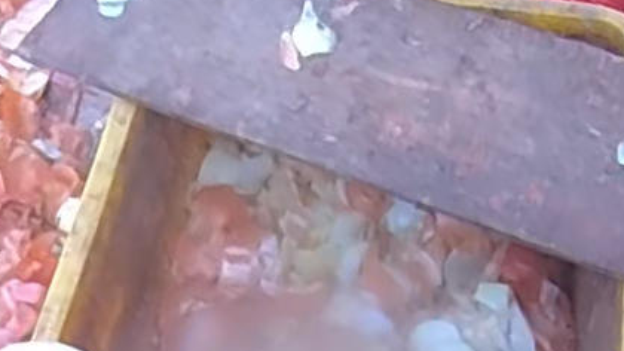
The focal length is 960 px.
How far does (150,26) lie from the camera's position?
692 millimetres

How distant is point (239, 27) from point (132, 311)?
0.716ft

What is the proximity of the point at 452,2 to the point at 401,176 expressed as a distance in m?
0.154

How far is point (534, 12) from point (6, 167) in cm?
51.3

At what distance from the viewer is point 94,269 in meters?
0.618

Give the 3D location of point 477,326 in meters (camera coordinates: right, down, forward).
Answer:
(0.127, 0.116, 0.735)

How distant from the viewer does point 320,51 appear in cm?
66.7

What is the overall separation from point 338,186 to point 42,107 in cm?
38.5

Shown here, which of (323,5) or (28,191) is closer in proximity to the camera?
(323,5)

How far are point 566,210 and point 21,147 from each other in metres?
0.573

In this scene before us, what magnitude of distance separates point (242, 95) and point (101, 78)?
10.4cm

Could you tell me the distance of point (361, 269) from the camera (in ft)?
2.484

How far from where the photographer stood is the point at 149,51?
681 mm

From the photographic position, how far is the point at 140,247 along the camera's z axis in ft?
2.317

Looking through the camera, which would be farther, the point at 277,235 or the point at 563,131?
the point at 277,235

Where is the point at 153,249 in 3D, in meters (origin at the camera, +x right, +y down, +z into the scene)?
(-0.120, 0.056, 0.734)

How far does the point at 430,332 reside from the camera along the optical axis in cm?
72.4

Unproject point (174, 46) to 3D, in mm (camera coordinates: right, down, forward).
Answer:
(-96, -90, 677)

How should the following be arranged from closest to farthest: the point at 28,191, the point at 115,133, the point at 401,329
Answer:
the point at 115,133
the point at 401,329
the point at 28,191

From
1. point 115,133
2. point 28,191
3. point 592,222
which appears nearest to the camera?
point 592,222

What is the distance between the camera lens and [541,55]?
0.658 metres

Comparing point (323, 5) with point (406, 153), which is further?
point (323, 5)

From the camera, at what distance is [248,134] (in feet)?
2.109
